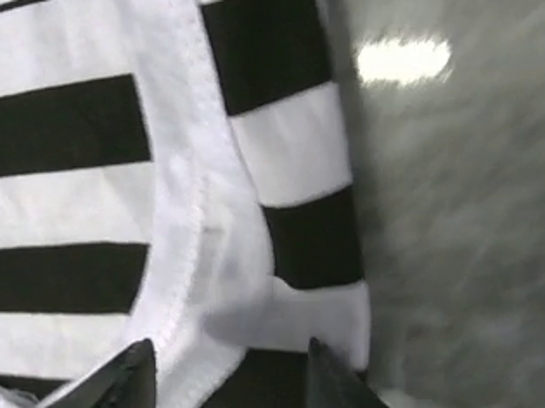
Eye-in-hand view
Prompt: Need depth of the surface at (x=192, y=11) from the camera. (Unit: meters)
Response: About 0.128 m.

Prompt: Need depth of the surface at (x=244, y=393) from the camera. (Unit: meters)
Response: About 0.152 m.

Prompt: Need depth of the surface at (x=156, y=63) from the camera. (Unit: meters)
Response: About 0.136 m.

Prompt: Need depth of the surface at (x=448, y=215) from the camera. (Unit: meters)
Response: About 0.134 m.

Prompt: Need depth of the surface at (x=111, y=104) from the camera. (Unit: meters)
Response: About 0.150 m.

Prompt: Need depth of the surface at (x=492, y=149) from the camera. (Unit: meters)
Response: About 0.128 m.

